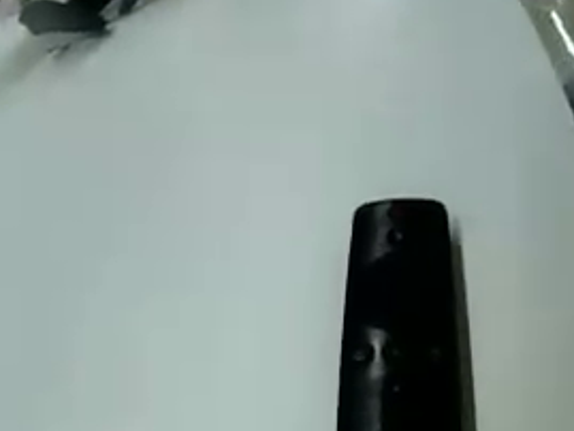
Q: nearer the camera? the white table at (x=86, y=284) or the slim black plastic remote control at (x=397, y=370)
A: Looking at the white table at (x=86, y=284) and the slim black plastic remote control at (x=397, y=370), what sits nearer the lens is the slim black plastic remote control.
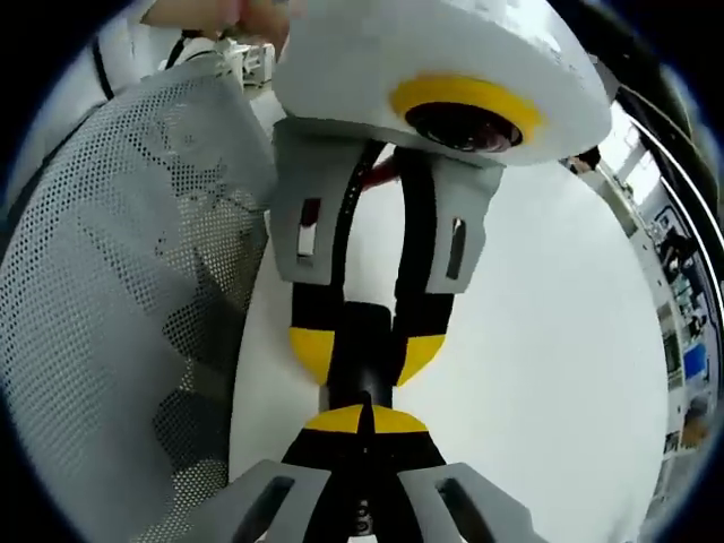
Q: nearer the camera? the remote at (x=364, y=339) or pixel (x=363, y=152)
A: Looking at the remote at (x=364, y=339) and pixel (x=363, y=152), what sits nearer the lens is pixel (x=363, y=152).
